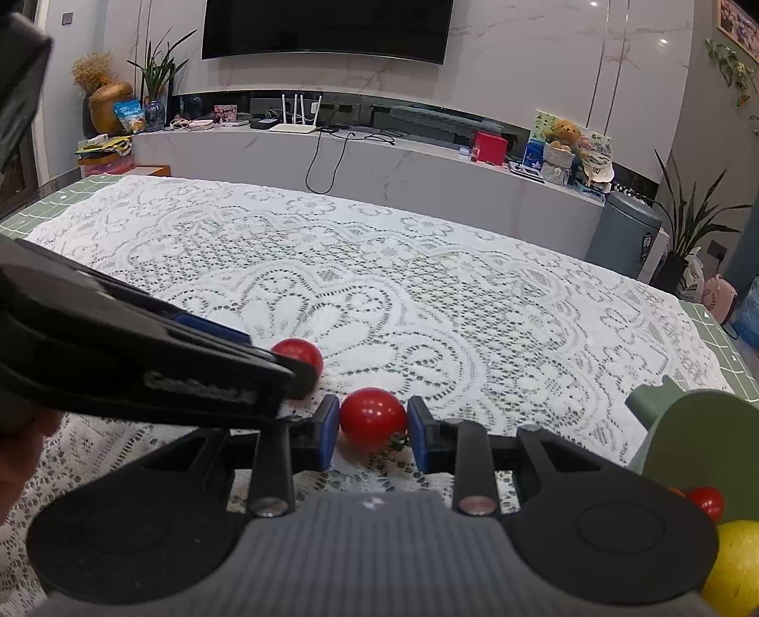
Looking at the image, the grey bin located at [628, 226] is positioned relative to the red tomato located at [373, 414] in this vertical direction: up.
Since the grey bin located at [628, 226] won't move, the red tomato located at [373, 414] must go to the right in the image to meet it.
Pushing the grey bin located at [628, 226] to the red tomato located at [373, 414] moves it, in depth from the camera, closer
